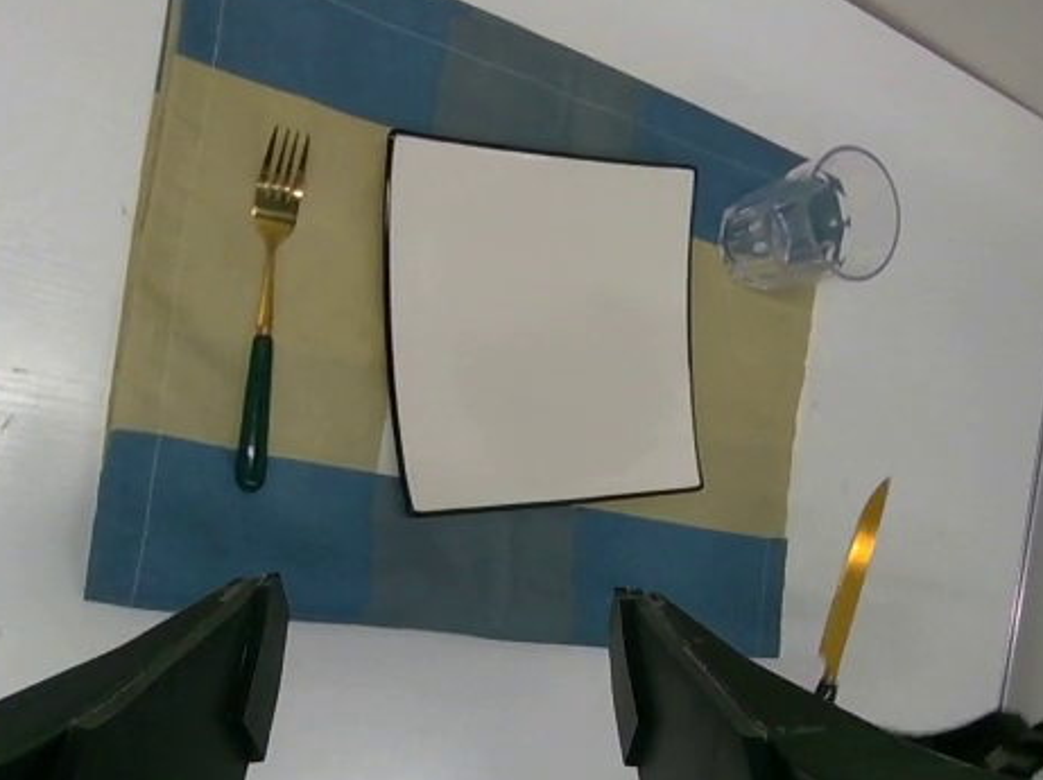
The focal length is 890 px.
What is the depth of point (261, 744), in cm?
14.6
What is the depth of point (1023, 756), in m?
0.37
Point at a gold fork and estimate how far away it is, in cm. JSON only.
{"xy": [283, 168], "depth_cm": 47.5}
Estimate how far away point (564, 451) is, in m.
0.56
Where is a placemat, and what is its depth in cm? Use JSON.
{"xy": [324, 44], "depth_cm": 48.4}
